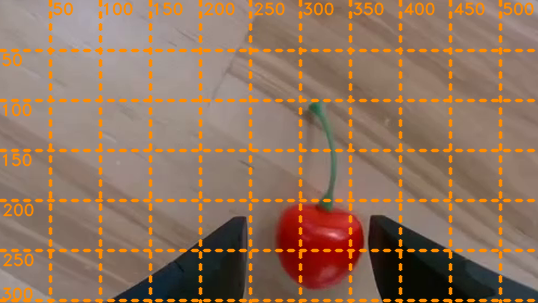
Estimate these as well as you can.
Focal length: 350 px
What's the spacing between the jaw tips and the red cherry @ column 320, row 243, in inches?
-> 0.2 in
